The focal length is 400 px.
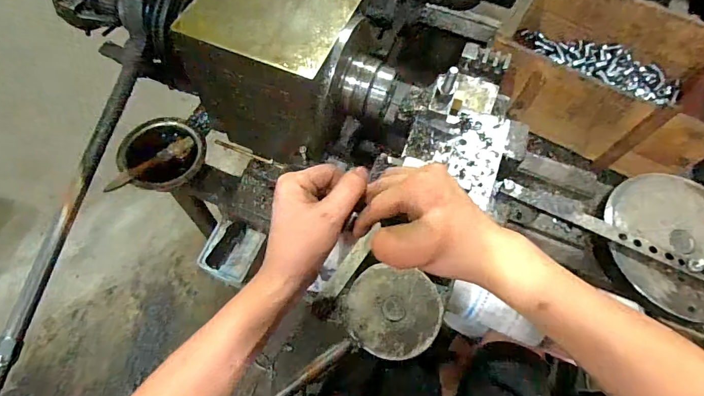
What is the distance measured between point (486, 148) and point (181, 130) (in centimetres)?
48.0

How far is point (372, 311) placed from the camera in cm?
43.0

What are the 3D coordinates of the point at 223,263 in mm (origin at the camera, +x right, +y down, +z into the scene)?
(-212, 109, 659)

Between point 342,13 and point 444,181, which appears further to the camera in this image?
point 342,13

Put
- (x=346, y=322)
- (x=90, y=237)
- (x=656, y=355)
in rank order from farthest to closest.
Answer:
(x=90, y=237) → (x=346, y=322) → (x=656, y=355)

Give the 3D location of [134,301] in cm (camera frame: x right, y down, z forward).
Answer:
(-69.9, 33.2, 128.1)

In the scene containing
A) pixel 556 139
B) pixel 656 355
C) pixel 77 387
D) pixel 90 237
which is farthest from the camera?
pixel 90 237

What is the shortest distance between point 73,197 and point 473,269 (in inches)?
16.71

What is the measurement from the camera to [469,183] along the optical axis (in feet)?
1.535

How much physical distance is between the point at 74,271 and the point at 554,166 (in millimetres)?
1428

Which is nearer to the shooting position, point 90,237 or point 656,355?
point 656,355

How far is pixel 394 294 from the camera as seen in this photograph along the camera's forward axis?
0.437 meters

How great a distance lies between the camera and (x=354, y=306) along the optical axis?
432 millimetres

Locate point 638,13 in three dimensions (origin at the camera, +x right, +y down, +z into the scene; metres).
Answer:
(0.499, -0.322, 0.698)

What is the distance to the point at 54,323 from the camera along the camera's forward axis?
118.3cm

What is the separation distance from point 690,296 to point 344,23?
1.674ft

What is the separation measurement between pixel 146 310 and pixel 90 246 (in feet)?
1.075

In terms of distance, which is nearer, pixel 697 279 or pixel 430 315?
pixel 430 315

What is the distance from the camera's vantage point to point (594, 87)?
0.605 m

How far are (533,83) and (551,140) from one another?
0.398ft

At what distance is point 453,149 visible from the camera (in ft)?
1.598

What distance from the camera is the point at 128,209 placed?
57.86 inches

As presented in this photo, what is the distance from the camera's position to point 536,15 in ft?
2.588
